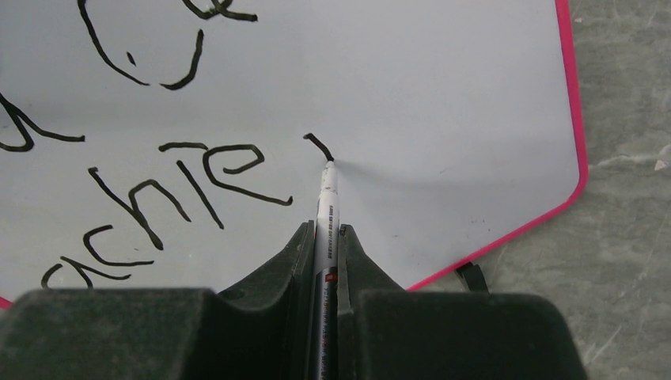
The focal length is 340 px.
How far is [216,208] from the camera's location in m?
0.189

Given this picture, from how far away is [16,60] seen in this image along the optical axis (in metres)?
0.139

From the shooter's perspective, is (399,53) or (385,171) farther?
(385,171)

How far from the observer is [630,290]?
0.248 metres

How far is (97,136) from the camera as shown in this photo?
161 millimetres

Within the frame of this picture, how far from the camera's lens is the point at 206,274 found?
0.209m

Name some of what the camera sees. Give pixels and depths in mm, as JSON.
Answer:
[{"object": "marker", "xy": [326, 194], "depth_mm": 160}, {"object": "handwriting", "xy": [237, 190], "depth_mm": 184}]

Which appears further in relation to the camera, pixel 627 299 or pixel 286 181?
pixel 627 299

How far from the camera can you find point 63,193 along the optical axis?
0.173 meters

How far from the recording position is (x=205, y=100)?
16.1 cm

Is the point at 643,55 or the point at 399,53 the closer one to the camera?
the point at 399,53

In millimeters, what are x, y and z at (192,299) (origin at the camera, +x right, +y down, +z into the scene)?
(-17, 13, 39)

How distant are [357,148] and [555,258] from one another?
192 mm

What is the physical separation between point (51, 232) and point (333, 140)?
159 mm

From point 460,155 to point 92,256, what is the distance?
0.710 feet

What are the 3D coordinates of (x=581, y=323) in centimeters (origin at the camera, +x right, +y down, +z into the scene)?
(17.8, 10.0, 25.1)

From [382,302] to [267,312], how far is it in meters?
0.031

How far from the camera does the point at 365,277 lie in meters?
0.087
